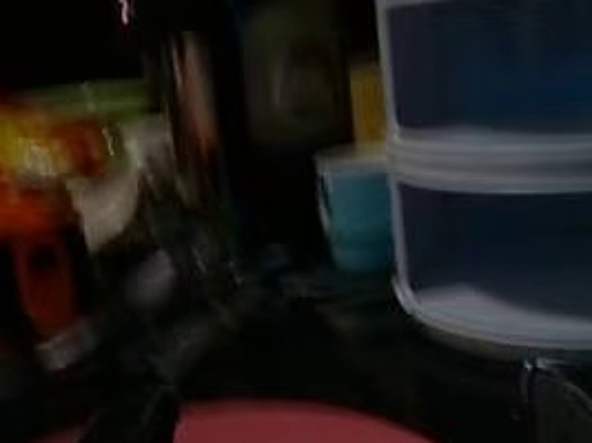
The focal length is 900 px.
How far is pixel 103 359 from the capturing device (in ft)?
1.836

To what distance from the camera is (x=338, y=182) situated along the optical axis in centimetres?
68.0

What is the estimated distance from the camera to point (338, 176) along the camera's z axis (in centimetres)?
68.0

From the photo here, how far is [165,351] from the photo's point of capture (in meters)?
0.565

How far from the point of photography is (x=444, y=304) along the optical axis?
57.2 cm

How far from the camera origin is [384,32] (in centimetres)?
57.6

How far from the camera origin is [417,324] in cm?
59.4
